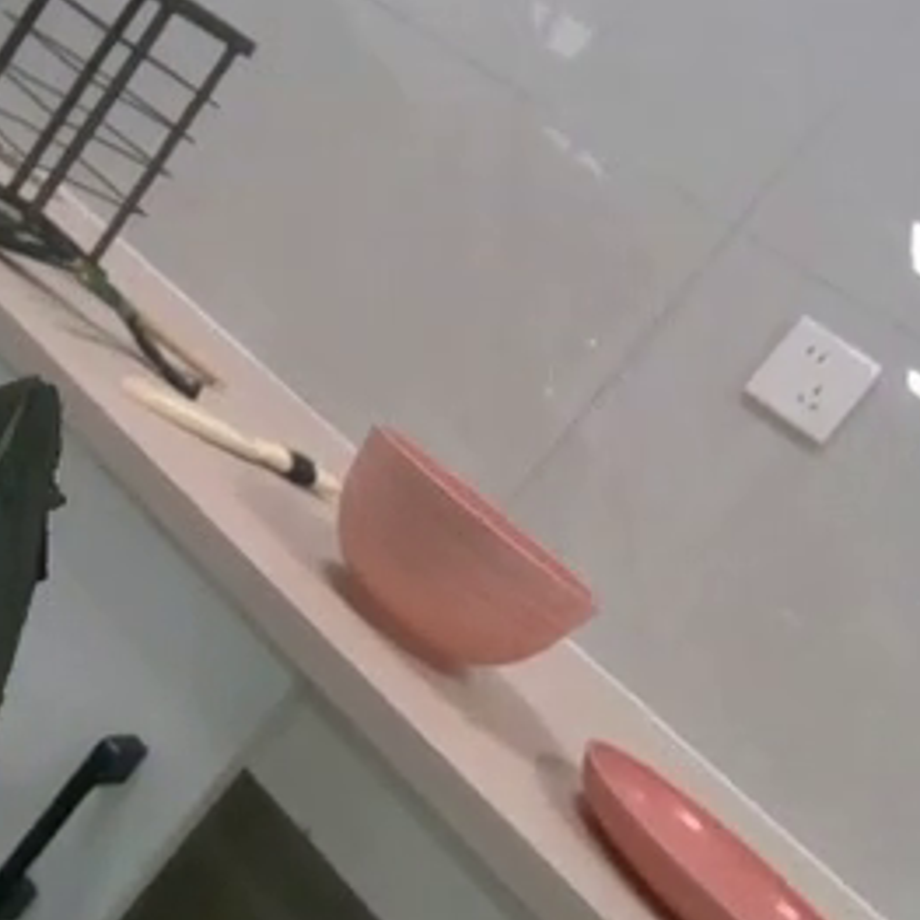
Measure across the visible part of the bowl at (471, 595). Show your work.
True size ≈ 12.0 cm
Opposite edges: (344, 491), (542, 653)
Size in pixels = sqrt((542 - 344)^2 + (653 - 491)^2) = 256 px
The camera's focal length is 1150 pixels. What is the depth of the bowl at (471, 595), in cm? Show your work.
Distance from the camera = focal length * true size / size in pixels = 1150 * 12.0 / 256 = 53.9 cm
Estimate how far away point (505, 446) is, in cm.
107.5
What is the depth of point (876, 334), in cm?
95.7
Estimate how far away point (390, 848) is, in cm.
42.9
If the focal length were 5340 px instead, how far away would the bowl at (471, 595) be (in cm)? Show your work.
Distance from the camera = focal length * true size / size in pixels = 5340 * 12.0 / 256 = 250.3 cm
